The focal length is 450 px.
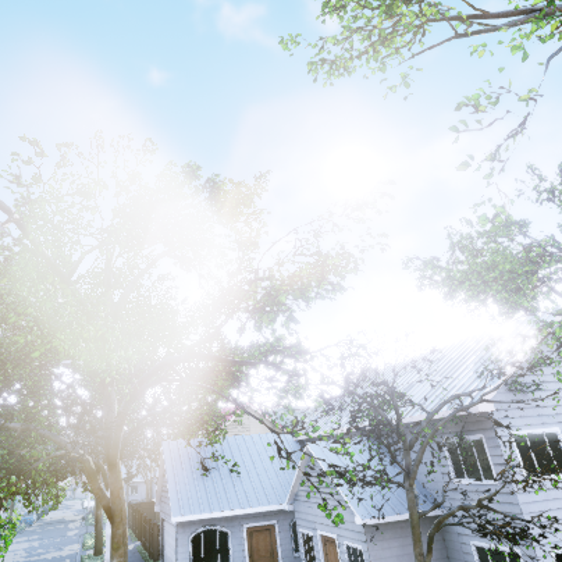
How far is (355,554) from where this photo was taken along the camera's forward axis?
1743cm

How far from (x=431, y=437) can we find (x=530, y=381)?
5619 mm

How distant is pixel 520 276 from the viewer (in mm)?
12210

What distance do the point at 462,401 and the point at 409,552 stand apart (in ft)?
18.1

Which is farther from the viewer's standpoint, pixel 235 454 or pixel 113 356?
pixel 235 454

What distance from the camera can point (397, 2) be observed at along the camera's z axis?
8.77 meters

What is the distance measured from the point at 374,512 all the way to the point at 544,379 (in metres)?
7.33

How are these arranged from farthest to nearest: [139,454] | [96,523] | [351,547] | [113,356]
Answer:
[139,454] > [96,523] > [351,547] > [113,356]

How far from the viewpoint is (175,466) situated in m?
24.2

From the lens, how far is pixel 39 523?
198ft

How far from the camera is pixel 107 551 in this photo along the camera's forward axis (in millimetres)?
18710

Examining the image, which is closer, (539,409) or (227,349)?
(227,349)

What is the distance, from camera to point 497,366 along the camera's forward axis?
17223mm

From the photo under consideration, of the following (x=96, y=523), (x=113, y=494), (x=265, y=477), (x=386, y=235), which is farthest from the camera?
(x=96, y=523)

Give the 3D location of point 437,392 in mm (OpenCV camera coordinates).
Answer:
(5743, 4046, 18707)

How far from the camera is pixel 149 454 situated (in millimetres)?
62652

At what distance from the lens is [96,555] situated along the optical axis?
111ft

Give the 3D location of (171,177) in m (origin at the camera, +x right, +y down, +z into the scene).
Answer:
(-2.62, -2.48, 9.98)

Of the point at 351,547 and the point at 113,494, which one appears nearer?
the point at 113,494

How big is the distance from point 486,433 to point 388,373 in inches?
445

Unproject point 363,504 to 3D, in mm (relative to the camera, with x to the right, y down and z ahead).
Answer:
(2623, 7475, 17055)

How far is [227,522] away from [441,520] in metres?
13.7

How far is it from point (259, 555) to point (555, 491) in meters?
13.6
